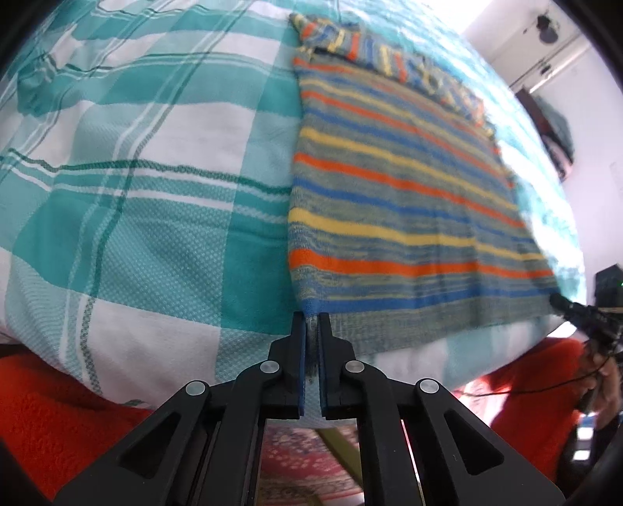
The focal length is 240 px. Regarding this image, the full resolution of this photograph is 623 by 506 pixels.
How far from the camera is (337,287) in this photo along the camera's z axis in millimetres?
148

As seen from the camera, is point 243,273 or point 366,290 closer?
point 243,273

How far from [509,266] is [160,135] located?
376 mm

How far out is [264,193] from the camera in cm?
15.2

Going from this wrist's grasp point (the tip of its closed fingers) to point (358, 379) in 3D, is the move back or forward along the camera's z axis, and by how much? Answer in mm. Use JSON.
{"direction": "back", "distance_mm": 59}

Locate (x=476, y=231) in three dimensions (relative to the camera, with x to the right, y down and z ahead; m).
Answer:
(0.179, -0.028, 0.210)

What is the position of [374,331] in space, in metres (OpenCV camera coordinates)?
(0.042, 0.048, 0.145)

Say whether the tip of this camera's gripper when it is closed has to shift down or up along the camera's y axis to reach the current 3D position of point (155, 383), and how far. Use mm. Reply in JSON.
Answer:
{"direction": "down", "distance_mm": 32}

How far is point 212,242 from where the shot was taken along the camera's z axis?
0.433 ft

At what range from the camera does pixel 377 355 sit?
0.140 meters

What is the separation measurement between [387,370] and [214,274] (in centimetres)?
12.3

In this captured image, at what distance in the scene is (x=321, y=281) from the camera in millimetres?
144

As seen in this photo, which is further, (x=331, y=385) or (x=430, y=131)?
(x=430, y=131)

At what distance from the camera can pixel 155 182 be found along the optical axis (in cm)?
13.2

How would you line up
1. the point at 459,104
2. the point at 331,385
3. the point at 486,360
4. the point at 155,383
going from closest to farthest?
the point at 331,385 < the point at 155,383 < the point at 486,360 < the point at 459,104

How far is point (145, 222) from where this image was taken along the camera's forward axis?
12.2 cm

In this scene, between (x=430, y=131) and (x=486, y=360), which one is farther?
(x=430, y=131)

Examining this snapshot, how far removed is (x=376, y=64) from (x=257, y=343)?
0.384 m

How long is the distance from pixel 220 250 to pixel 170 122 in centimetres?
12.3

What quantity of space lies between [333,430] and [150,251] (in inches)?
18.36

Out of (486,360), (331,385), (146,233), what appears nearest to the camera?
(331,385)

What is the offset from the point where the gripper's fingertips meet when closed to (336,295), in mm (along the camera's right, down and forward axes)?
(18, -11, 15)

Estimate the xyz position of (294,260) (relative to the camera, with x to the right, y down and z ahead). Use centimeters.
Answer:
(-0.8, 0.2, 14.0)

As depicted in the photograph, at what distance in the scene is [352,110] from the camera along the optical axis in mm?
204

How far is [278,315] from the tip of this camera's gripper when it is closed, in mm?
16

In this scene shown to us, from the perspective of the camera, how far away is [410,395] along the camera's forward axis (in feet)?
0.221

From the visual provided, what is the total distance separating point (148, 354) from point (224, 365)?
0.041 meters
